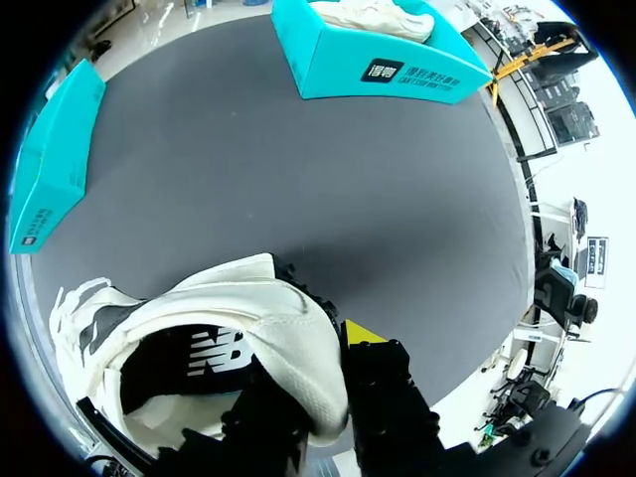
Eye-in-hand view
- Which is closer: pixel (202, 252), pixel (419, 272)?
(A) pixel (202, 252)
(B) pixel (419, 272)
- A
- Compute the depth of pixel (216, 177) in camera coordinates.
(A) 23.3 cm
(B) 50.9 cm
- A
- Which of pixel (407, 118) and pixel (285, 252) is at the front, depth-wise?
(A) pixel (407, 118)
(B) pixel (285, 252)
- B
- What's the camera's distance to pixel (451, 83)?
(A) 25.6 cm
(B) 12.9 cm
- A
